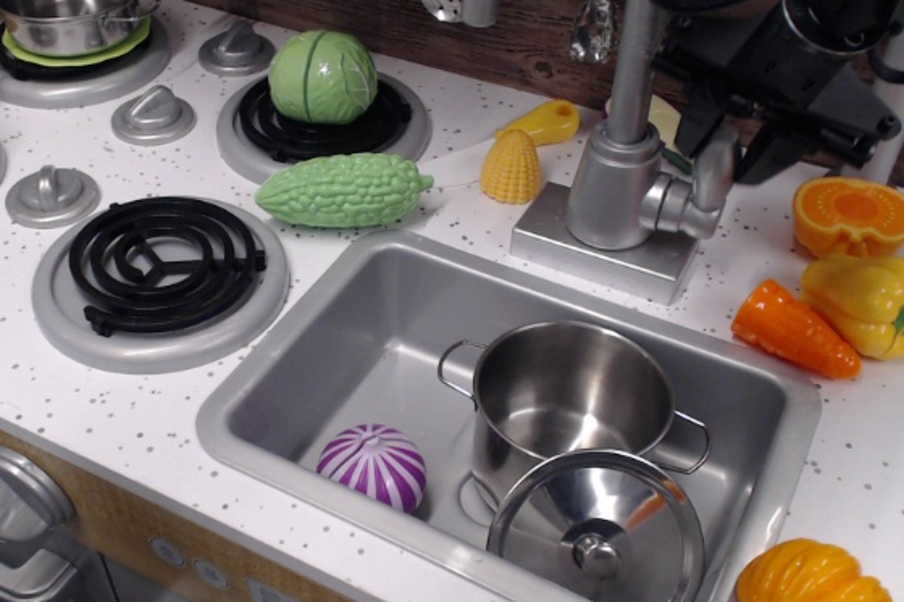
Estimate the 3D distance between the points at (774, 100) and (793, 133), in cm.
2.4
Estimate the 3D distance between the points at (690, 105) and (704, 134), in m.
0.017
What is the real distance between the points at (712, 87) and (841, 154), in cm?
6.4
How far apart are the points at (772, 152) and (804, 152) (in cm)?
1.4
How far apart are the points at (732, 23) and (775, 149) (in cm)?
5.7
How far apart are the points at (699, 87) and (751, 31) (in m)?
0.030
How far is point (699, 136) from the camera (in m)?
0.441
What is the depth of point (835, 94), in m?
0.405
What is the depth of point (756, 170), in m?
0.445
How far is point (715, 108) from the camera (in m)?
0.421
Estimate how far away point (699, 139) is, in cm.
44.4
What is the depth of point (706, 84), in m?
0.419
